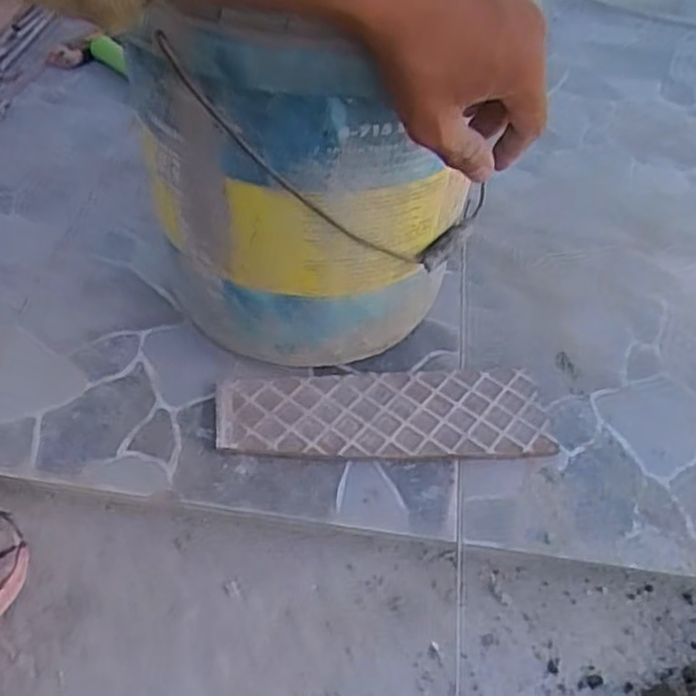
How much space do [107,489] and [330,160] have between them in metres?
0.297

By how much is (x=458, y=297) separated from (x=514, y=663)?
1.191ft

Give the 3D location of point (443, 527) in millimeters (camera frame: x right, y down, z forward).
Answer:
(73, 136, 561)

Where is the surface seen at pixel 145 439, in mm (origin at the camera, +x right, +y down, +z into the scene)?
(-163, 73, 589)

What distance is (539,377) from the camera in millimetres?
669

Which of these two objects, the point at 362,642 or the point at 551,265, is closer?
the point at 362,642

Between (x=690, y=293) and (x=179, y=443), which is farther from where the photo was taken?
(x=690, y=293)

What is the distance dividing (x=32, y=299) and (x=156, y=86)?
0.294 meters

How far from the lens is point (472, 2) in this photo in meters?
0.350

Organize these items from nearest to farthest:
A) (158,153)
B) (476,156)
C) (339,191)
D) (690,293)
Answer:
(476,156), (339,191), (158,153), (690,293)

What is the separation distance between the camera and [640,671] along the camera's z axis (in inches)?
20.31

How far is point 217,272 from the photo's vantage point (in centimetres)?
59.8

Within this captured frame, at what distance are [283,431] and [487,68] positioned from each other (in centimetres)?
33.0

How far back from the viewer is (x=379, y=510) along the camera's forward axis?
1.847 ft

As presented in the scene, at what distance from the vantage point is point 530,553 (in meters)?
0.555

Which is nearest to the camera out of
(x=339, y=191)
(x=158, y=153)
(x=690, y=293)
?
(x=339, y=191)

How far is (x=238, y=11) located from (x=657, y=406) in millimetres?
485

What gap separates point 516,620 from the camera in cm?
53.5

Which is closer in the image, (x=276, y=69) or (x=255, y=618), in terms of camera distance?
(x=276, y=69)

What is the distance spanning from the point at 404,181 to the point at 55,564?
373mm

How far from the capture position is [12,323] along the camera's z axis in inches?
26.52

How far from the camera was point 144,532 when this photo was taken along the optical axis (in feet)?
1.807

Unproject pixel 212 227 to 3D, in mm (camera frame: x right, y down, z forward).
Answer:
(-104, -92, 562)
